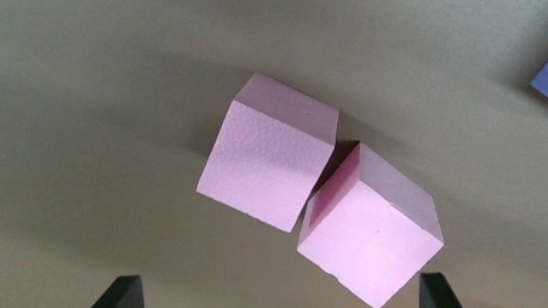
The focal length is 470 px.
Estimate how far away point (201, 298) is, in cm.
36.3
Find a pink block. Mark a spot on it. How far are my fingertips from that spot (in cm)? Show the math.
Where the fingertips would meet: pixel (281, 280), depth ~ 16.4 cm
Pink block: pixel (371, 232), depth ~ 26.1 cm
Forward = object depth - fingertip depth = 26.1 - 16.4 = 9.7 cm
Right of the fingertips ~ 4.4 cm
Down from the fingertips ~ 0.8 cm
Total distance = sqrt(forward**2 + right**2 + down**2) = sqrt(9.7**2 + 4.4**2 + 0.8**2) = 10.7 cm
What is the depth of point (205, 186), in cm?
26.1
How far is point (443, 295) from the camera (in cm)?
13.1
